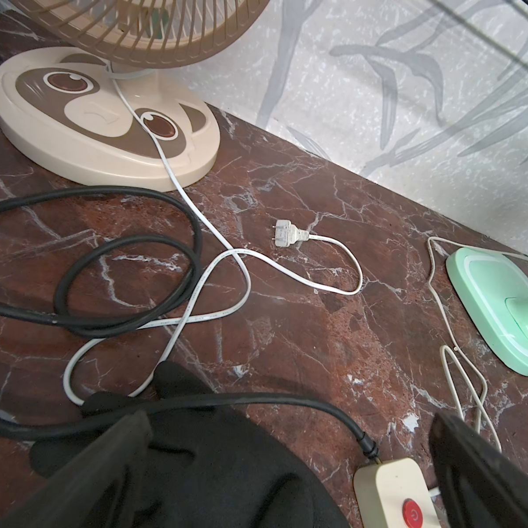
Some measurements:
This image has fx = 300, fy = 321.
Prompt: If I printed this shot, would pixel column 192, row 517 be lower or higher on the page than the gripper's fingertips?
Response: Pixel column 192, row 517 is lower in the shot.

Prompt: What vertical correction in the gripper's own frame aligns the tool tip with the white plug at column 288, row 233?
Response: The up/down offset of the white plug at column 288, row 233 from the tool axis, in the gripper frame, is 0.034 metres down.

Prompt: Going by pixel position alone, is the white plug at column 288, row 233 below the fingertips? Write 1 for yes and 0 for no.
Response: 0.

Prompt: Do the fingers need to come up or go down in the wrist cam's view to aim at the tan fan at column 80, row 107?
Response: Shift up.

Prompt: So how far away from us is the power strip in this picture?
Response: Looks like 0.210 metres.

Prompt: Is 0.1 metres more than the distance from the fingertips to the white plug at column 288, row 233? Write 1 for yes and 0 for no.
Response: 0

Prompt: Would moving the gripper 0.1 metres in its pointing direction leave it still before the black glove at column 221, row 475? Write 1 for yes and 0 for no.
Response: 0

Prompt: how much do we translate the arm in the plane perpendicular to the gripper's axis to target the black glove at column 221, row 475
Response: 0.042 metres to the left and 0.109 metres down, roughly.

